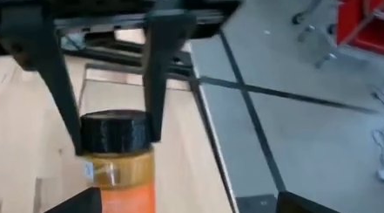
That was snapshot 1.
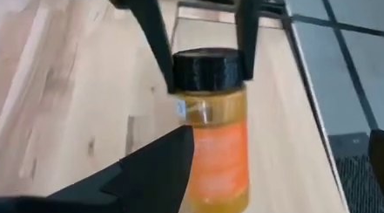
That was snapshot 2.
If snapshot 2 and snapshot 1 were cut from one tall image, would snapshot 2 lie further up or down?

down

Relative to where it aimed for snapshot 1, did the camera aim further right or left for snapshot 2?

left

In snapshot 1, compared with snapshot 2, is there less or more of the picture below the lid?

less

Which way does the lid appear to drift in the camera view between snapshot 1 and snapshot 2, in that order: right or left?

right

